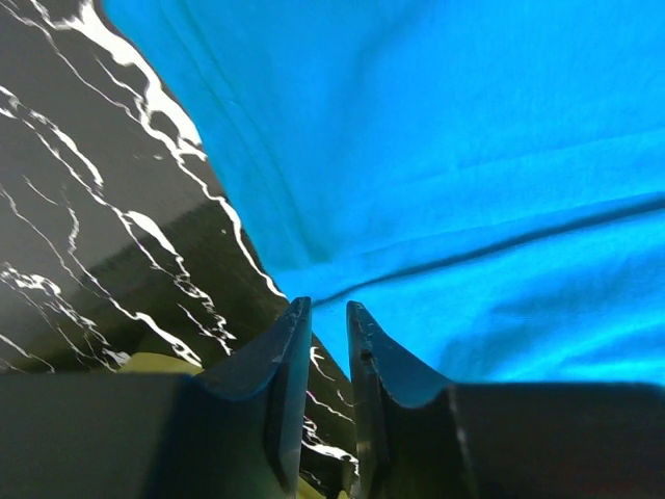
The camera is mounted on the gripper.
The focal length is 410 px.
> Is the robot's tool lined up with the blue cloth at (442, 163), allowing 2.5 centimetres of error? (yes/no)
No
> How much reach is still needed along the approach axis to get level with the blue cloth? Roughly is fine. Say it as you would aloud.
Two centimetres
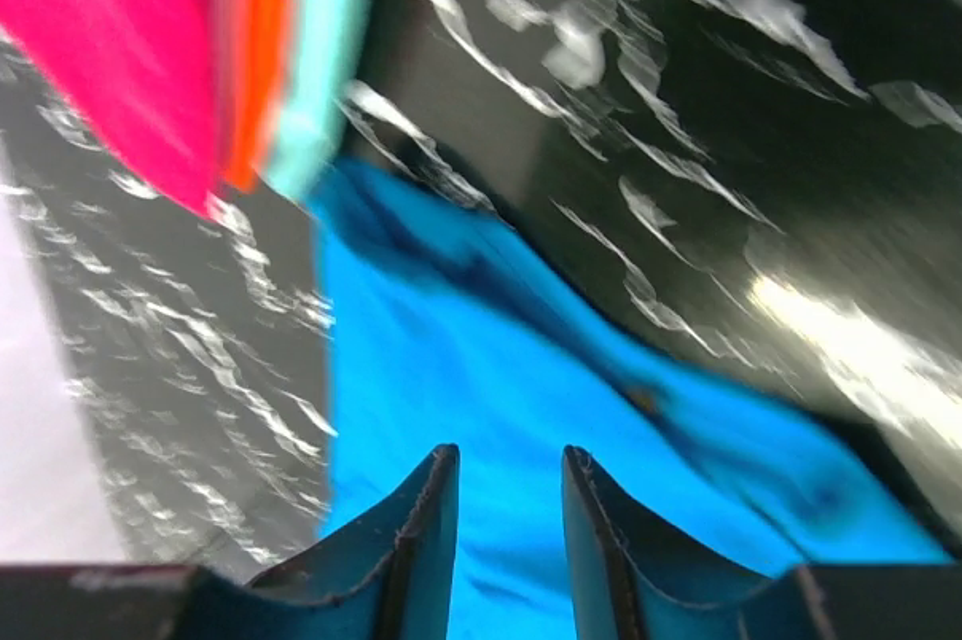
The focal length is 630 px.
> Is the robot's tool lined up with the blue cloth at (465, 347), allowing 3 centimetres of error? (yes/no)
No
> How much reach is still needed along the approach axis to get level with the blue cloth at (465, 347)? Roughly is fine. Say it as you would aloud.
Nine centimetres
